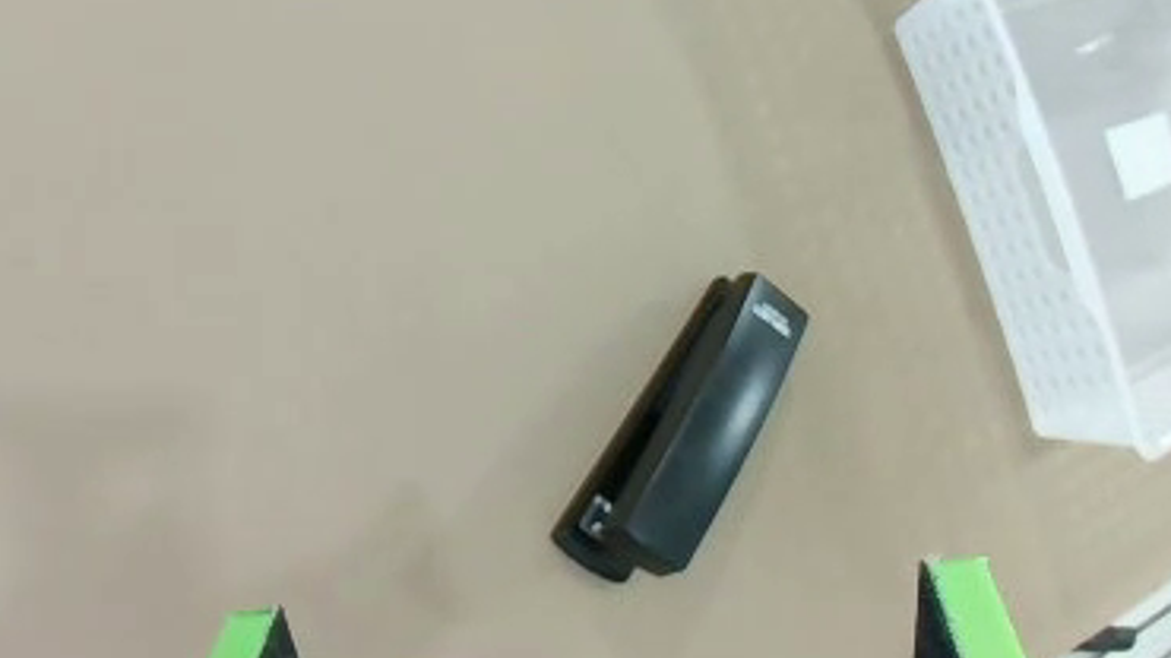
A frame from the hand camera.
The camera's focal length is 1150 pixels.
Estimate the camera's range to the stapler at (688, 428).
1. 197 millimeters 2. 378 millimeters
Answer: 2
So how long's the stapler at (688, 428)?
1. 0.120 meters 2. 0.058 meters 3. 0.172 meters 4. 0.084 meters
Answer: 1
